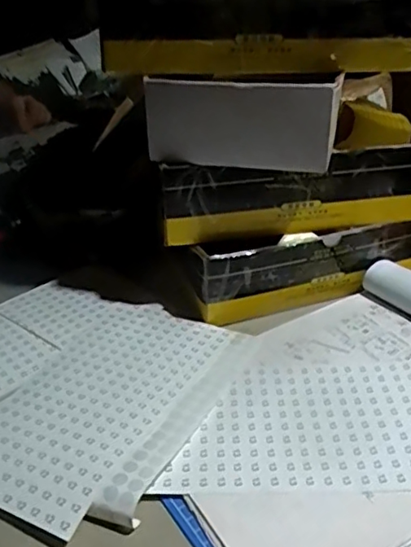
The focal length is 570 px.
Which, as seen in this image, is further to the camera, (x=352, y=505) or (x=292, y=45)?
(x=292, y=45)

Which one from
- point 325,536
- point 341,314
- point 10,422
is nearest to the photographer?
point 325,536

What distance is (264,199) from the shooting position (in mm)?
497

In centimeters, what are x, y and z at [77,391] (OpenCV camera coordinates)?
(-9.9, 9.1, 43.8)

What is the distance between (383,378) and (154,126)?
0.27m

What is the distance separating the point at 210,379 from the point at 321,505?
0.431ft

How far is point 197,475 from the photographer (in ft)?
1.25

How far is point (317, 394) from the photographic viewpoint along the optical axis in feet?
1.45

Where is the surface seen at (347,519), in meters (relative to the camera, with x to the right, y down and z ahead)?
(0.086, 0.149, 0.347)

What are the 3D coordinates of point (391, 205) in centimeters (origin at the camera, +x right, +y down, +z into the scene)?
(16.9, -6.2, 52.4)

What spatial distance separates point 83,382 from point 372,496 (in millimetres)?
225

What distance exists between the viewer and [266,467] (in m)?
0.38

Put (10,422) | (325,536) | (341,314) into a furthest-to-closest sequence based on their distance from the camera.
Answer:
(341,314) > (10,422) > (325,536)

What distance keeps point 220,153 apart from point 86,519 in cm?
29.3

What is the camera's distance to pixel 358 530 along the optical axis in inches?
13.36

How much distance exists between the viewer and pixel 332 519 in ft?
1.14

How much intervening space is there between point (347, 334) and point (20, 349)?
11.16 inches

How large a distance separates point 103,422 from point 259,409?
0.12 meters

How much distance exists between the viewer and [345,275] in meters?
0.55

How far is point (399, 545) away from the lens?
0.33 meters

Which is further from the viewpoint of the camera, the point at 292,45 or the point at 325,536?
the point at 292,45

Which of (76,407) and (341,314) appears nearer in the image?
(76,407)

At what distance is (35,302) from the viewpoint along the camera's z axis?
0.55m
